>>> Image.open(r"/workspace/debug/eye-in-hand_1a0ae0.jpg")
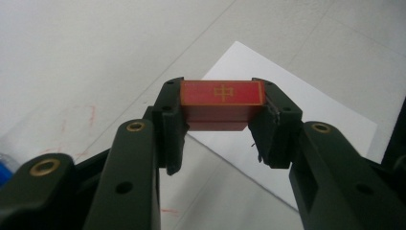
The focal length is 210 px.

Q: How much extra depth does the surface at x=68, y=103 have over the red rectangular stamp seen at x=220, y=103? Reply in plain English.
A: Roughly 9 centimeters farther from the camera.
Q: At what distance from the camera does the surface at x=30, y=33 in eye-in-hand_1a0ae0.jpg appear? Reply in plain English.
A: 21 centimeters, roughly.
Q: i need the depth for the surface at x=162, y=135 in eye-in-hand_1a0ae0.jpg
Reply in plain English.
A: That's 8 centimeters.
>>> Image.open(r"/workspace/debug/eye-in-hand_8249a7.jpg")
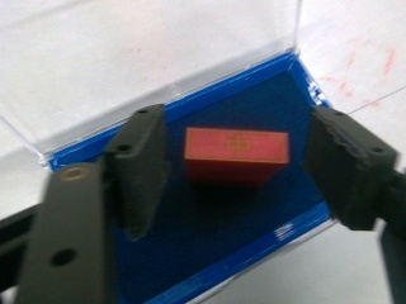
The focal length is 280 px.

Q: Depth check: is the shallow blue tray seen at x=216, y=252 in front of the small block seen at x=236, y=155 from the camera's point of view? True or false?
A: False
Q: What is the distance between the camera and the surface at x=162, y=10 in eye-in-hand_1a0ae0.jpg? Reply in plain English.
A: 23 centimeters from the camera.
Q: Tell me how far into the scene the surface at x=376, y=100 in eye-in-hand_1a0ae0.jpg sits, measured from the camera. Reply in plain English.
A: Around 20 centimeters.
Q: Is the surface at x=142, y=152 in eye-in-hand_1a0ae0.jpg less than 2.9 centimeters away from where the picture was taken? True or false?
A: False
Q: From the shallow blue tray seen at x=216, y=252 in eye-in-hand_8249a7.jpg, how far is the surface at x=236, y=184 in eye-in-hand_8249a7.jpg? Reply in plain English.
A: 3 centimeters
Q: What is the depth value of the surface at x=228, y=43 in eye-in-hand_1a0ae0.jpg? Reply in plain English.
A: Roughly 21 centimeters from the viewpoint.
